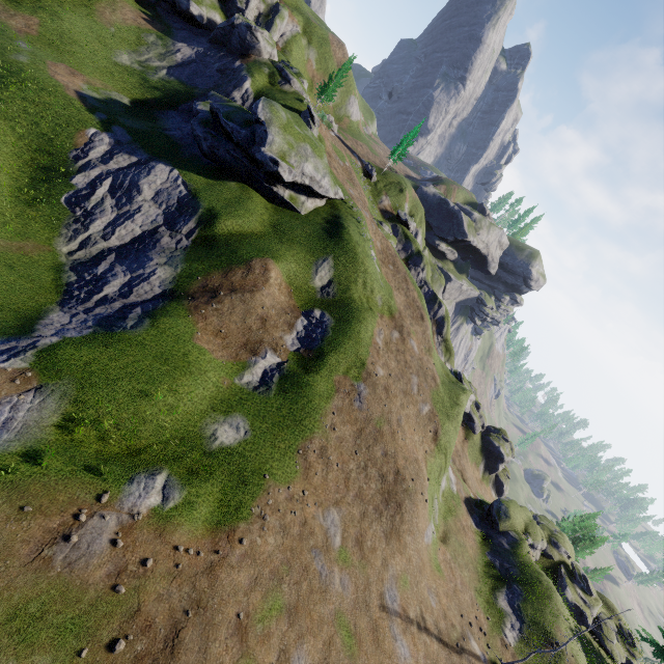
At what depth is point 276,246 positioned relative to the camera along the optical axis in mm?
31000

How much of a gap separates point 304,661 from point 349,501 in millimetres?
7953

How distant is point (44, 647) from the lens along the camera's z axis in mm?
9883

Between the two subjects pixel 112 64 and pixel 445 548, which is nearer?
pixel 445 548

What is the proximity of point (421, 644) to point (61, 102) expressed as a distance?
47.9m

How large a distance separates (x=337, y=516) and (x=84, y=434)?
45.8 feet

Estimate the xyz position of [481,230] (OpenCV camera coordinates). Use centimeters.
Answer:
(3206, -2163, 7100)

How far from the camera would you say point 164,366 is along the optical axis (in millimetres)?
19250

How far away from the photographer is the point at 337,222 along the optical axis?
1426 inches

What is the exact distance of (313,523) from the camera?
1823 cm

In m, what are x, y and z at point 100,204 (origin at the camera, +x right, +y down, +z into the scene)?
(-19.32, -10.59, 27.66)

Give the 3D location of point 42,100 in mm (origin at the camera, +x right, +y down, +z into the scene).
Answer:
(-24606, -19676, 28172)

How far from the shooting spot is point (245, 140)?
31969 mm

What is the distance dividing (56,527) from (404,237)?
52712 millimetres

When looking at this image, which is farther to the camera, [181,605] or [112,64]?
[112,64]

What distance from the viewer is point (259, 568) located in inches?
582

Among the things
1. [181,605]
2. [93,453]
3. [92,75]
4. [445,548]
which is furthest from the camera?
[92,75]

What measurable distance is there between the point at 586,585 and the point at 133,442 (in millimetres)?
45654

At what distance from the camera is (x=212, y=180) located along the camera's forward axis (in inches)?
1259

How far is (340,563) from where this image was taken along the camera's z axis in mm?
17719

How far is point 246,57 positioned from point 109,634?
5748 cm

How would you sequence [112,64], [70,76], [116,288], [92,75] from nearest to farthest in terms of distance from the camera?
[116,288] → [70,76] → [92,75] → [112,64]

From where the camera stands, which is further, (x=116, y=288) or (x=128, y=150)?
(x=128, y=150)
